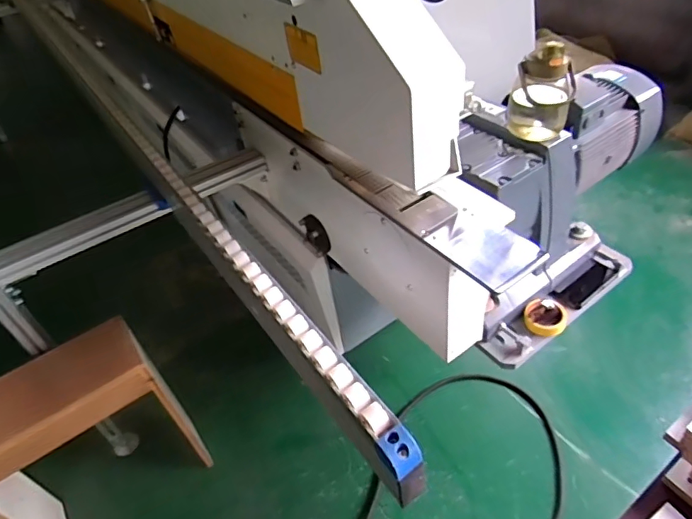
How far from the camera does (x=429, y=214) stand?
91.0cm

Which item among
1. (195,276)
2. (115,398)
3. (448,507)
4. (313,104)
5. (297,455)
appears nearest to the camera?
(313,104)

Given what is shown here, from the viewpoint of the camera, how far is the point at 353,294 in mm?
1428

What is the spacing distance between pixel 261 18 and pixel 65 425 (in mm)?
1007

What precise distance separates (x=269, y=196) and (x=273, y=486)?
0.881 meters

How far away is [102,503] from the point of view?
5.185 feet

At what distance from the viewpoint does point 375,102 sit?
0.822m

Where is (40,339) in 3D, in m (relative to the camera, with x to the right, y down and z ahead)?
(-0.737, 0.191, 1.269)

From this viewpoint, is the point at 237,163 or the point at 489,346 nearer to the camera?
the point at 489,346

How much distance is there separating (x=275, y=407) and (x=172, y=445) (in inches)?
13.48

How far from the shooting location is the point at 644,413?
1.563 metres

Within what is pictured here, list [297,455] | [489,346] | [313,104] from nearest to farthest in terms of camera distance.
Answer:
1. [313,104]
2. [489,346]
3. [297,455]

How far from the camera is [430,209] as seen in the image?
908 millimetres

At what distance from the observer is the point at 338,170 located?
3.405 feet

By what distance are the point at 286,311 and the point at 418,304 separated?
345 mm

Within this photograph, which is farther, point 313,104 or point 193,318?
point 193,318

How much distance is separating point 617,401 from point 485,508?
0.561 meters

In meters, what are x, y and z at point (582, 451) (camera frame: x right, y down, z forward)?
(0.728, 0.587, 1.518)

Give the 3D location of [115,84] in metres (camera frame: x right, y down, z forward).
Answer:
(-1.153, -0.883, 2.541)

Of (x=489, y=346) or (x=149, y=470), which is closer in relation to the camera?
(x=489, y=346)

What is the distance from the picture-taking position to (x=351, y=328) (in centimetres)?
153.3

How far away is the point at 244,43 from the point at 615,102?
2.900 ft

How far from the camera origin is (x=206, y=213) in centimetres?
98.3
